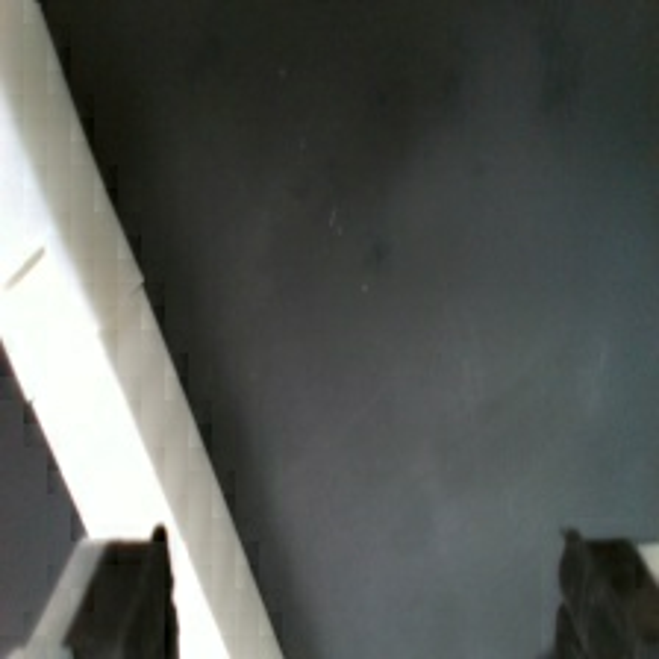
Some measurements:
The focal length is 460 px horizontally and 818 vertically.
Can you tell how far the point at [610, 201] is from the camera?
about 14.5 cm
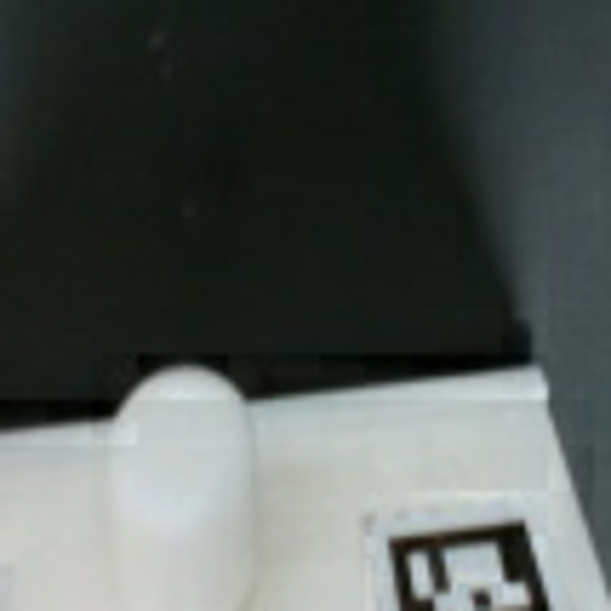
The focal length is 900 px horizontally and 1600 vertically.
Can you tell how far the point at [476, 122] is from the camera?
about 13.4 cm
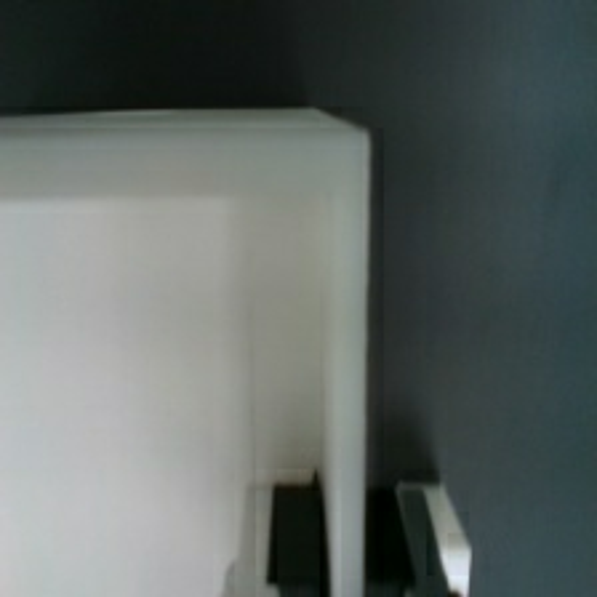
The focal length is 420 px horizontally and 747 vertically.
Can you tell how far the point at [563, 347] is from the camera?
about 18.6 cm
